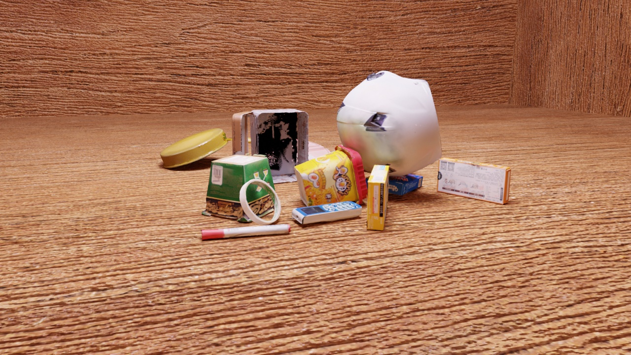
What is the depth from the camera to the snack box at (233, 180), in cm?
87.2
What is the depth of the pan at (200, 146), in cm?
131.8
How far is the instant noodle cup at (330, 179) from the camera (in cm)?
92.5
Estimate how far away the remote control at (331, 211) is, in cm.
83.1
